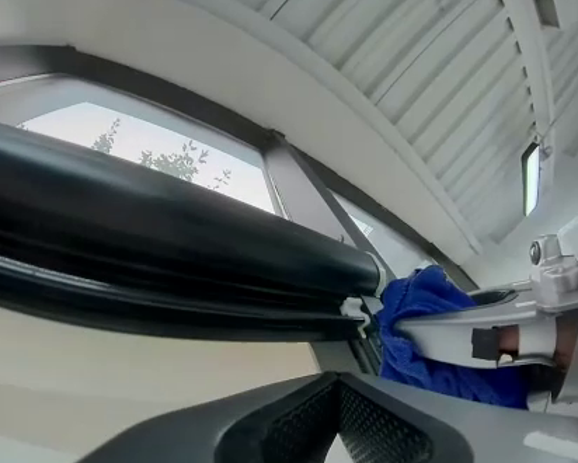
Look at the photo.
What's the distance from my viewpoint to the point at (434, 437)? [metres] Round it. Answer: Somewhere near 0.03 m.
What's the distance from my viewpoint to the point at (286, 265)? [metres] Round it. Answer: That's 0.15 m.
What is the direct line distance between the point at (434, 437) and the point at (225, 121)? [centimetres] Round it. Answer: Approximately 99 cm.
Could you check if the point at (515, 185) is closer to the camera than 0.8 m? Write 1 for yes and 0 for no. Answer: 0
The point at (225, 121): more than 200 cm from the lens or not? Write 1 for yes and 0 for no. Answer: 0
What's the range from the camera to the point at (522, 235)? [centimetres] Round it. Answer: It's roughly 187 cm from the lens.
